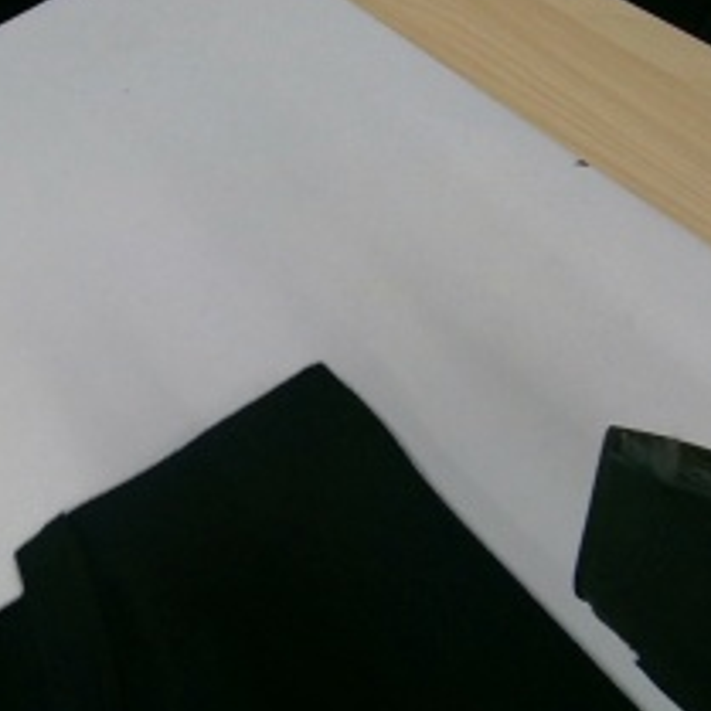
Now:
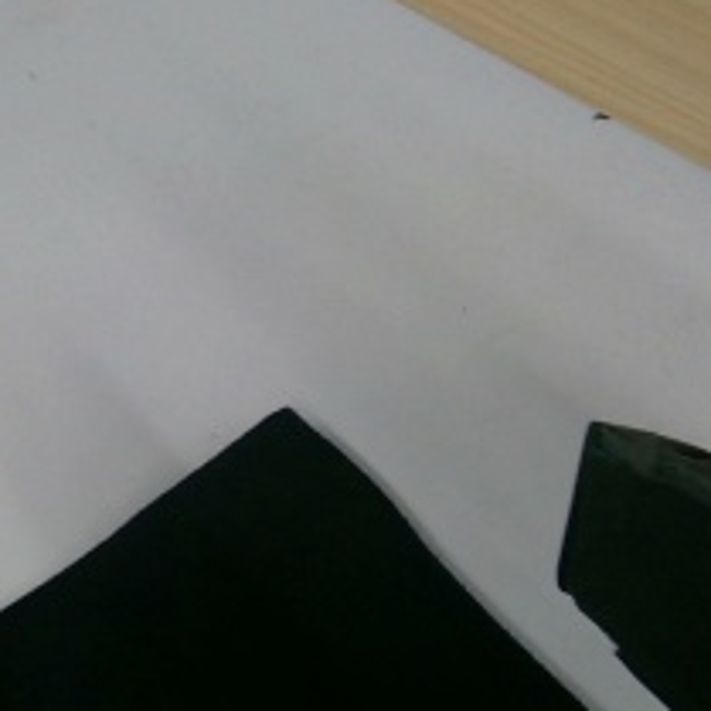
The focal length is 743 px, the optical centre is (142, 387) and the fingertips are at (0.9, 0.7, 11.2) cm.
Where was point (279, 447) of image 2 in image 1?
[309, 400]
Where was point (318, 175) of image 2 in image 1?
[351, 190]
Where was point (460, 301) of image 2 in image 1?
[458, 296]
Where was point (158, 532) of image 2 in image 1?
[187, 472]
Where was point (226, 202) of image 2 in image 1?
[274, 208]
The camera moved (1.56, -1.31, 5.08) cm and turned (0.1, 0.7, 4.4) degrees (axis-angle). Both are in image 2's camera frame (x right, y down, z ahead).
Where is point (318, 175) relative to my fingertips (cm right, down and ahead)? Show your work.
Same point in image 1: (351, 190)
Lens distortion: small
Without the rotation = (351, 190) rotated by (-0.1, -0.7, -4.4) degrees = (326, 177)
Shift in x = 326 - 318 = 8 px, too small to triangulate
Depth by eye ≈ 19.0 cm
Right of the camera = (x - centre x) × depth / focal length = (318 - 142) × 19.0 / 743 = 4.5 cm
Down from the camera = (y - centre y) × depth / focal length = (175 - 387) × 19.0 / 743 = -5.4 cm
From the fingertips = (right, down, depth) - fingertips = (4.5, -5.4, 19.0) - (0.9, 0.7, 11.2) = (3.6, -6.1, 7.8) cm
Between the fingers? no
